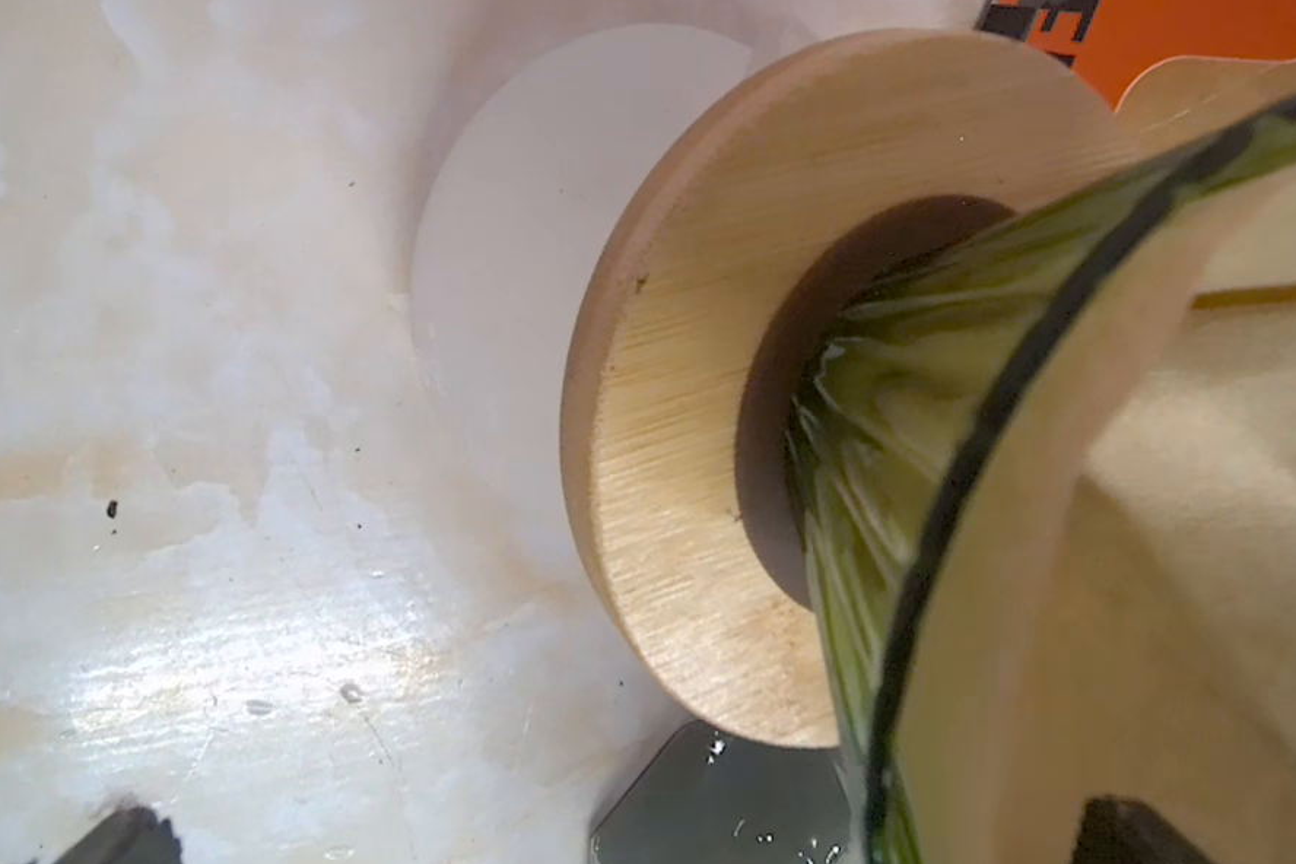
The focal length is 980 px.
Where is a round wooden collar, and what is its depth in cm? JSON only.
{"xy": [658, 454], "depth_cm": 12.4}
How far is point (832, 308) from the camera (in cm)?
12.8
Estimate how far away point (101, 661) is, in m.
0.201
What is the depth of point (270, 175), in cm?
19.0
